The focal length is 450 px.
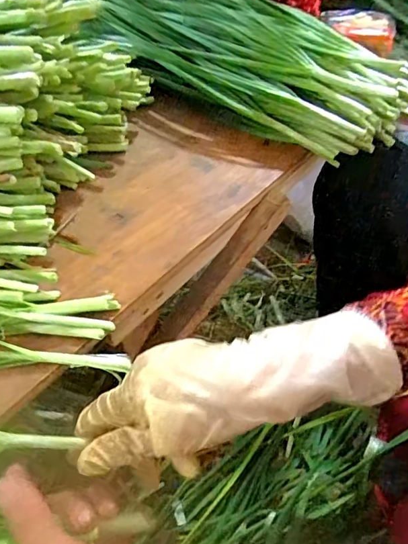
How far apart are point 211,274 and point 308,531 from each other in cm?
27.7

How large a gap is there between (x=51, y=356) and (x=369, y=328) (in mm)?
204

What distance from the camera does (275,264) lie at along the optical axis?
2.847ft

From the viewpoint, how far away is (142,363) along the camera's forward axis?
0.269 metres

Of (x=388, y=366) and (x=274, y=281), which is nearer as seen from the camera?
(x=388, y=366)

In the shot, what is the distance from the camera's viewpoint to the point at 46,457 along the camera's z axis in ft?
1.290

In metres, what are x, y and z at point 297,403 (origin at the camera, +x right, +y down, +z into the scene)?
(0.051, 0.072, 0.250)

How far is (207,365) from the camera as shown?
0.862 ft

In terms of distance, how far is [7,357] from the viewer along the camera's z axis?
300 millimetres

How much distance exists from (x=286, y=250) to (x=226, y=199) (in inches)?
22.68

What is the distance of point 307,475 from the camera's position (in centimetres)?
46.0

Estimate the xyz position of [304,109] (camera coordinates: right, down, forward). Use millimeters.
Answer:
(90, -146, 407)

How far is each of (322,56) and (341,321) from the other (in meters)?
0.269

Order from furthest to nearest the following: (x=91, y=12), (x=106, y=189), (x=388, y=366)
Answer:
(x=106, y=189)
(x=91, y=12)
(x=388, y=366)

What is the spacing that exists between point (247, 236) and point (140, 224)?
0.100 meters

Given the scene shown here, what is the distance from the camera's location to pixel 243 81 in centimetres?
42.9

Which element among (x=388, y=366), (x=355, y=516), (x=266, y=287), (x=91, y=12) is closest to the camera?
(x=388, y=366)

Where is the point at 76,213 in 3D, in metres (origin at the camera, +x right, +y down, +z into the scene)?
(-0.111, -0.051, 0.393)

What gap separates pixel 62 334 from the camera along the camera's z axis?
0.317 m

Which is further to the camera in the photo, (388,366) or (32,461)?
(32,461)

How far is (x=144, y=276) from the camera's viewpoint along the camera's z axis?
349 mm

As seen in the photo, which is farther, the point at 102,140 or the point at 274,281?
the point at 274,281

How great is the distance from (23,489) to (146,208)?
23.3cm
